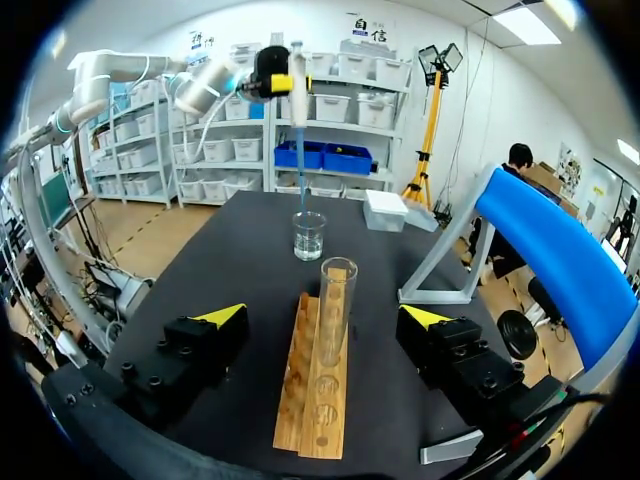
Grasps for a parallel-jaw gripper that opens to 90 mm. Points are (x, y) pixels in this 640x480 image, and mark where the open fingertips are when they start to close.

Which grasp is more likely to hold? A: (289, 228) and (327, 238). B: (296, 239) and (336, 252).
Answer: A

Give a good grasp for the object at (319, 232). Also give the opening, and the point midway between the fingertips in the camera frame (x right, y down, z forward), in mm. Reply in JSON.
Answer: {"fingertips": [[287, 231], [329, 233]], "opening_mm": 84, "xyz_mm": [-31, -1, 421]}

